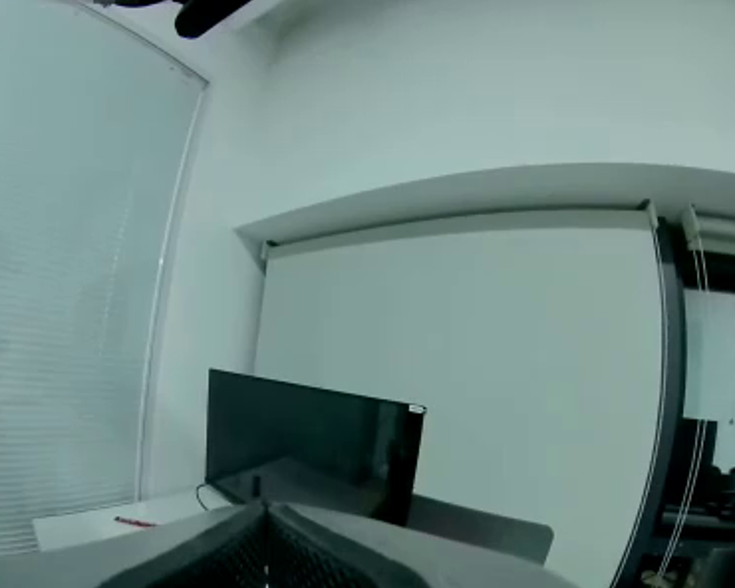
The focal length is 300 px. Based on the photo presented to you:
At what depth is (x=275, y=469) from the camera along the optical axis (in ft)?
2.119

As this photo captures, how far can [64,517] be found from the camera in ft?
1.352

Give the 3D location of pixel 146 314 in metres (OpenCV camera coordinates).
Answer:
(-0.740, 0.045, 0.831)

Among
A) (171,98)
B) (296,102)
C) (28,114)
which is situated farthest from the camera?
(296,102)

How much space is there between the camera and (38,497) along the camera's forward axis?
379mm

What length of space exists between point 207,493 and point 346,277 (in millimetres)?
971

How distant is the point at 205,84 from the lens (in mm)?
1148

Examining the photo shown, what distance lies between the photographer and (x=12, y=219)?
1.503ft

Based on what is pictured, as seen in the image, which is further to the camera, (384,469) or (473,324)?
(473,324)

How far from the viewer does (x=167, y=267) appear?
921 mm

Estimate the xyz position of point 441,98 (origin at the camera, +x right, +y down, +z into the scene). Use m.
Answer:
(0.267, -0.623, 0.957)

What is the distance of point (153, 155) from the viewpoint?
90.6 centimetres

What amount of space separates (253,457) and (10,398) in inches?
28.92

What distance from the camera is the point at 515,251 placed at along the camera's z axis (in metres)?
0.913

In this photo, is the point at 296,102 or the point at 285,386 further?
the point at 296,102

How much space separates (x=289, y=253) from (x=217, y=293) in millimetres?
336

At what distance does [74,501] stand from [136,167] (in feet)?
3.904

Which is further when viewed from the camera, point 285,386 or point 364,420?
point 285,386

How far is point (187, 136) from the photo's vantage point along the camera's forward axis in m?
1.054

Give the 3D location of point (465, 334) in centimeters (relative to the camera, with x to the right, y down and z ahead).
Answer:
(28.6, 11.0, 89.7)

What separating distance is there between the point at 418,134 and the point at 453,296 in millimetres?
505

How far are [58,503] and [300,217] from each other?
129.5 cm

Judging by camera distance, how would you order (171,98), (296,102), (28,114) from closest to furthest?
(28,114)
(171,98)
(296,102)
